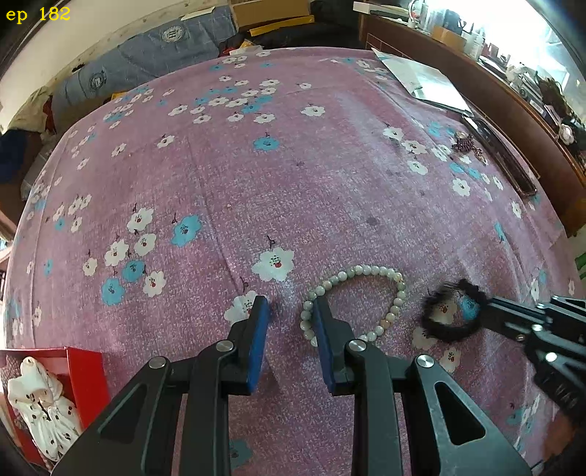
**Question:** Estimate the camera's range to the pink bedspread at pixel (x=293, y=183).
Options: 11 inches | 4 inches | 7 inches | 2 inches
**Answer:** 7 inches

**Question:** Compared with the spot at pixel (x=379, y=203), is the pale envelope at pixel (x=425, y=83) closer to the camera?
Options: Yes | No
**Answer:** No

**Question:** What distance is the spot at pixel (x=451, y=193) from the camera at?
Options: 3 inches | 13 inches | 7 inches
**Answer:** 7 inches

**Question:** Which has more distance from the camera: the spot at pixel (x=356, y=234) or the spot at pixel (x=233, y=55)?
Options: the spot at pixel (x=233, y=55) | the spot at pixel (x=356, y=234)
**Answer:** the spot at pixel (x=233, y=55)

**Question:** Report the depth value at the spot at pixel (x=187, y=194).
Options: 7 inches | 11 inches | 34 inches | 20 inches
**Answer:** 7 inches

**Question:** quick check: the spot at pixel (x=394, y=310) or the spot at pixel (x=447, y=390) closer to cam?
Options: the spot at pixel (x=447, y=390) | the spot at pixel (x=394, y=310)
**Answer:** the spot at pixel (x=447, y=390)

